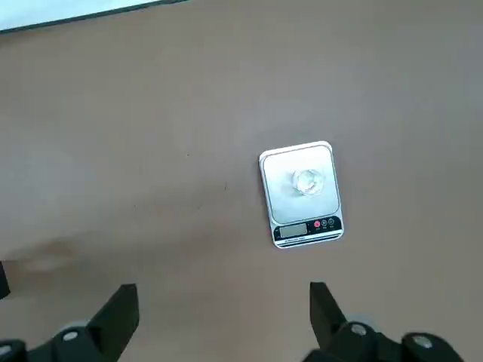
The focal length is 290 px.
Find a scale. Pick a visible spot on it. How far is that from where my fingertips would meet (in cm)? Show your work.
Where the fingertips would meet: at (226, 284), depth: about 15.6 cm
Scale: at (299, 177), depth: about 57.0 cm
Ahead = object depth - fingertip depth = 57.0 - 15.6 = 41.4 cm
Right of the fingertips: about 11.9 cm
Down from the fingertips: about -6.4 cm
Distance = sqrt(ahead^2 + right^2 + down^2) = sqrt(41.4^2 + 11.9^2 + (-6.4)^2) = 43.5 cm
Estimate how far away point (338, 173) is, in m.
0.605
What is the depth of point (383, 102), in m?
0.593
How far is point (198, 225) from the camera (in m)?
0.615
